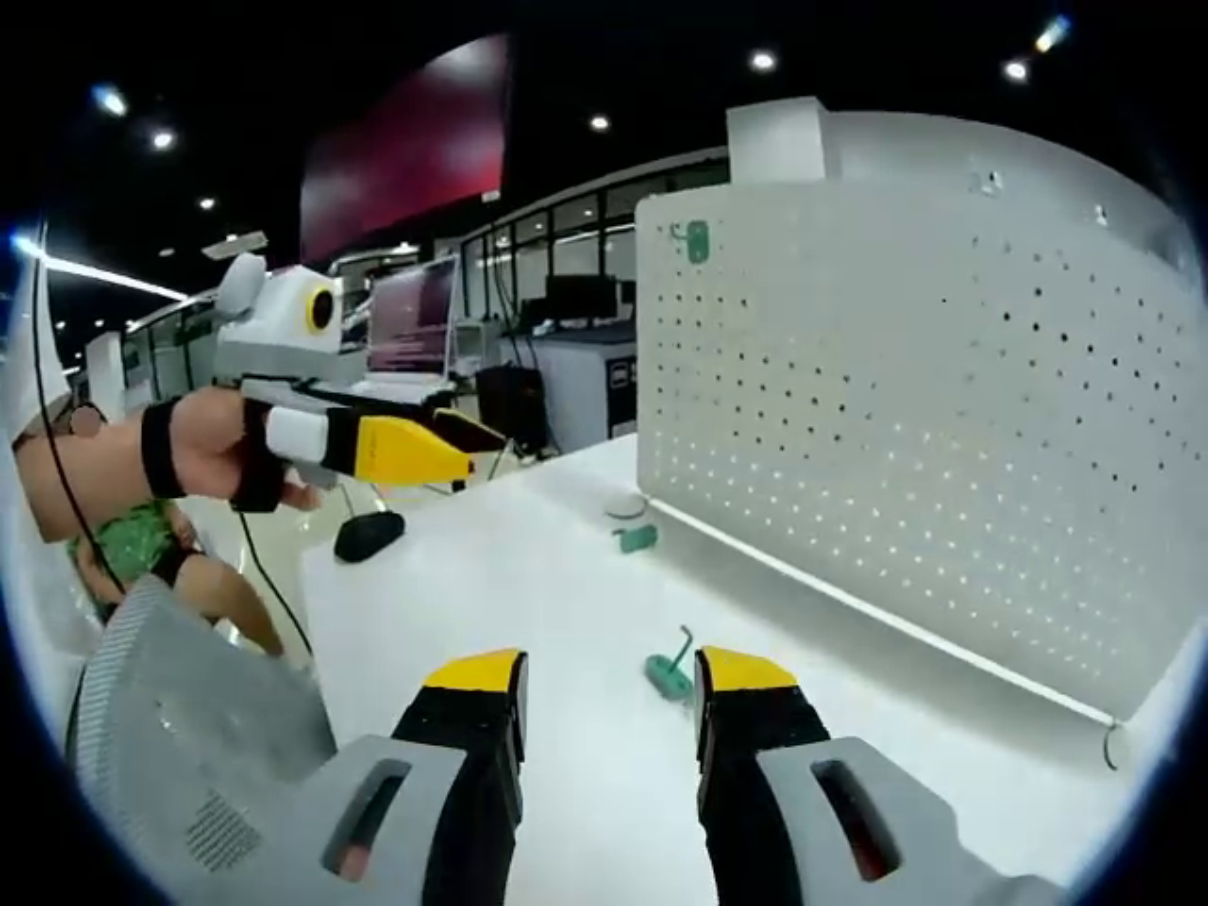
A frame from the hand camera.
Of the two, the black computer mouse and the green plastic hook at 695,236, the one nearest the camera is the green plastic hook.
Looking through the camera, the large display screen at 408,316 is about 69.3 cm away.
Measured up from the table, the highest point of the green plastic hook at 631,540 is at 2.1 cm.
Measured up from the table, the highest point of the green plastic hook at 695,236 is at 32.9 cm.
